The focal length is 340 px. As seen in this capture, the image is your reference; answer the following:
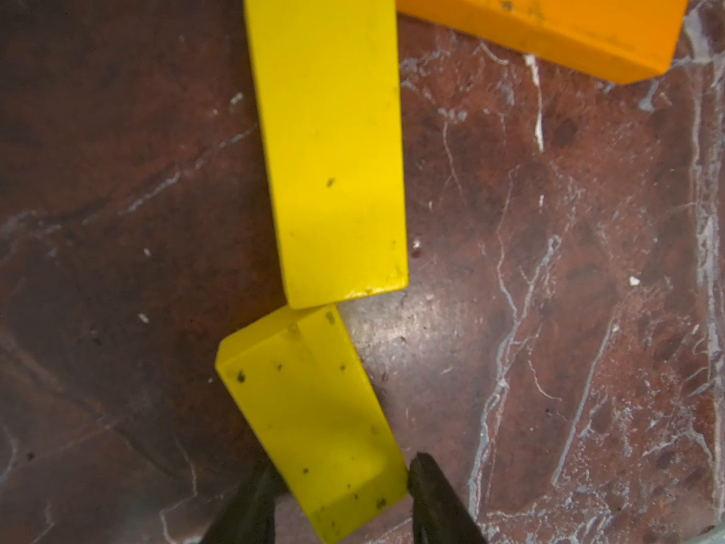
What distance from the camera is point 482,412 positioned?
119mm

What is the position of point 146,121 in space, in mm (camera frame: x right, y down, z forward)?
(-48, -31, 72)

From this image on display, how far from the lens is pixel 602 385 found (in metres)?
0.136

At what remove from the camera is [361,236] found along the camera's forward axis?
3.07 inches

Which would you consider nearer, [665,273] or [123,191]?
[123,191]

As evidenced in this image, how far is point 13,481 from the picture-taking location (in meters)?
0.076

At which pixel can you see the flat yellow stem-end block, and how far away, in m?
(312, 425), 0.082 m

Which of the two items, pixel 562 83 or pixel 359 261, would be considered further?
pixel 562 83

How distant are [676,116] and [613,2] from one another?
0.055 metres

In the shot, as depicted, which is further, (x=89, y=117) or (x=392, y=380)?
(x=392, y=380)

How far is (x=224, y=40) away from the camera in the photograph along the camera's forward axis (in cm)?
7.4

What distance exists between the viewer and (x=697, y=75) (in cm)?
11.9

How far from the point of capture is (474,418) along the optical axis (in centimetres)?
11.9

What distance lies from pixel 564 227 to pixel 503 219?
0.024 m

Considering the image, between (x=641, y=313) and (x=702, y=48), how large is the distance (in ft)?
0.277

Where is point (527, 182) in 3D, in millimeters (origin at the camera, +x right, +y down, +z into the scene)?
(50, -25, 106)

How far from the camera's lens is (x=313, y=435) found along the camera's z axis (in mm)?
83

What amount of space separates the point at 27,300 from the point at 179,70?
5.9cm
